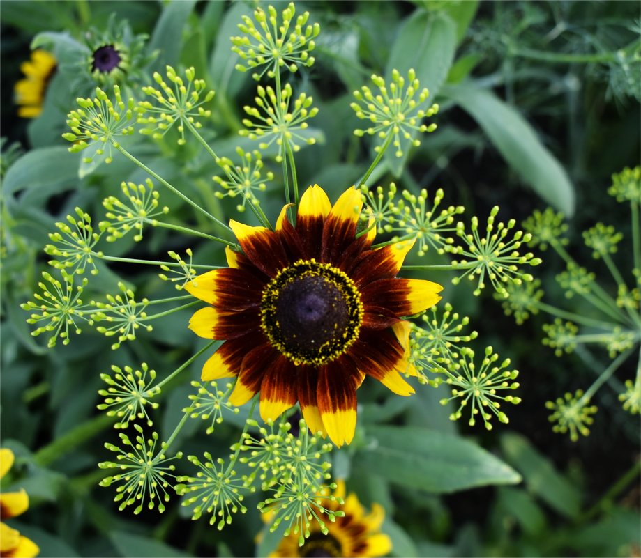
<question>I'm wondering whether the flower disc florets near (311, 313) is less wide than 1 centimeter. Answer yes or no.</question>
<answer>no</answer>
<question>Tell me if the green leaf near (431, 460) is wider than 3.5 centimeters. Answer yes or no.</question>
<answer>no</answer>
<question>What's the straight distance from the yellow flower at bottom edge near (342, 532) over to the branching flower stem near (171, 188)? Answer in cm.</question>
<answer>My estimate is 19 centimeters.</answer>
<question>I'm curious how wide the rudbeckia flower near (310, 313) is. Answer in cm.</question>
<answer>That'd be about 7 centimeters.</answer>
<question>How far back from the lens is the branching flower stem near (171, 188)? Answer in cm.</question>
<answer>The camera is 32 centimeters from the branching flower stem near (171, 188).</answer>
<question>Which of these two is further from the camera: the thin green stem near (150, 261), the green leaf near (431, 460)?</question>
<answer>The green leaf is deeper.</answer>
